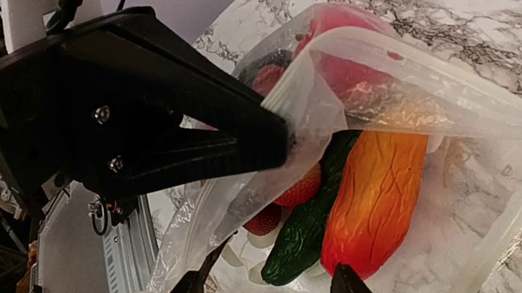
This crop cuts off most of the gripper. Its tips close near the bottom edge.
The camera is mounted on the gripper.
From the wrist camera view, how far is the bag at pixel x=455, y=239 from the fingertips? -> The gap is 15.4cm.
Current distance from fingertips to the dark green cucumber? -> 9.2cm away.
